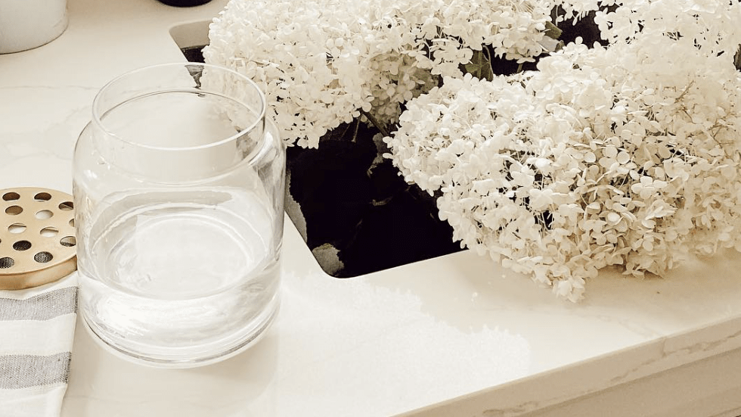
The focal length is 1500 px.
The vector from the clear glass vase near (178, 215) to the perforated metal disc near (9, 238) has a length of 11.8 cm.
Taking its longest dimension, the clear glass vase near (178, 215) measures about 20.1 cm.
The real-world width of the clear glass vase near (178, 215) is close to 13.9 cm.
